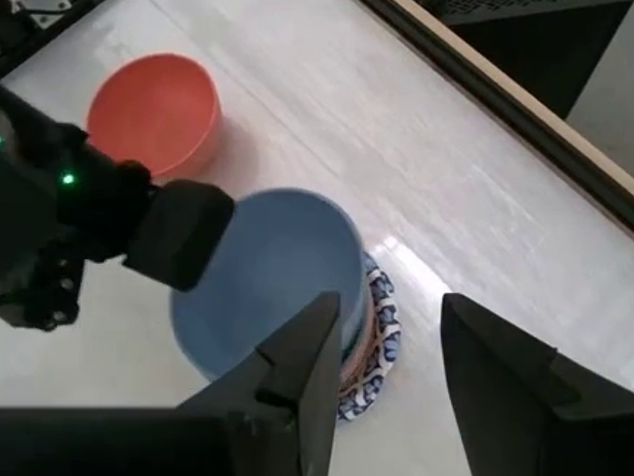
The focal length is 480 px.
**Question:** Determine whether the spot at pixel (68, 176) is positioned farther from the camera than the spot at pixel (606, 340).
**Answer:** No

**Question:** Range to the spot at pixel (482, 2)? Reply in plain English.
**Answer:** I'd estimate 883 mm.

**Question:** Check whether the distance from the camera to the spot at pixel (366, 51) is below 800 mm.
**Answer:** Yes

